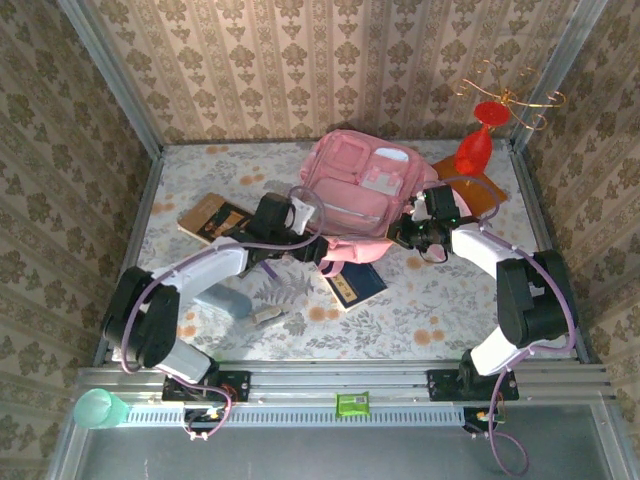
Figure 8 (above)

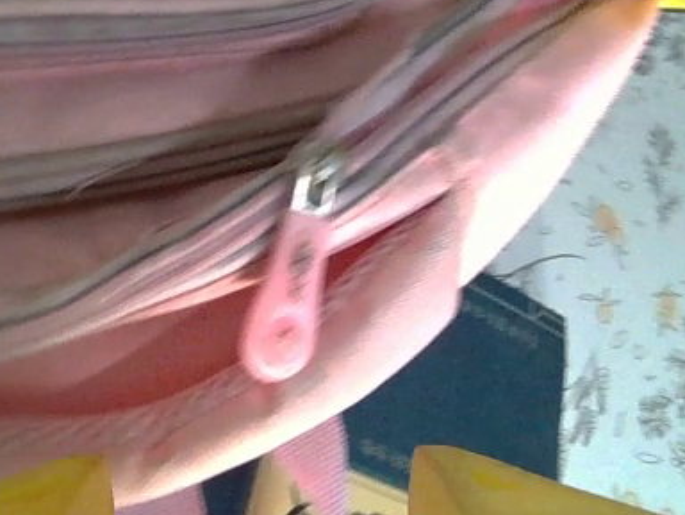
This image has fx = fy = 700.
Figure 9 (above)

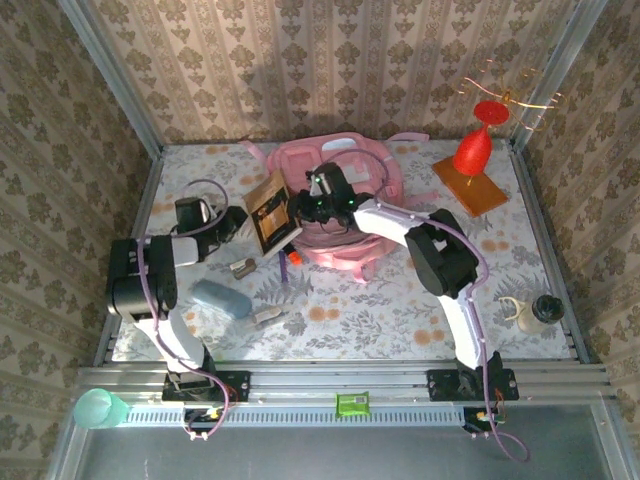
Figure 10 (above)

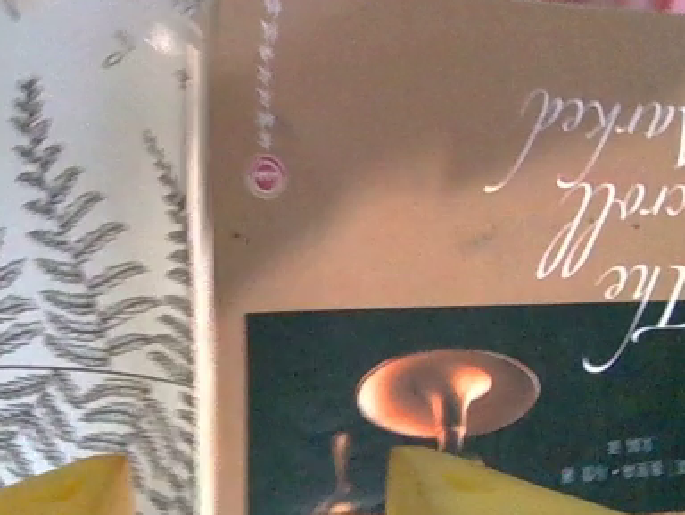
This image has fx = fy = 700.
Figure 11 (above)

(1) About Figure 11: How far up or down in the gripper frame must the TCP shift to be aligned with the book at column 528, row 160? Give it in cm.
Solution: 2.4 cm up.
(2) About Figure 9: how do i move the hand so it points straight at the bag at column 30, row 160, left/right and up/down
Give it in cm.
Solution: 4.6 cm left, 2.4 cm up.
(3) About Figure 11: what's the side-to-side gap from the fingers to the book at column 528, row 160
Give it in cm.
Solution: 5.4 cm right.
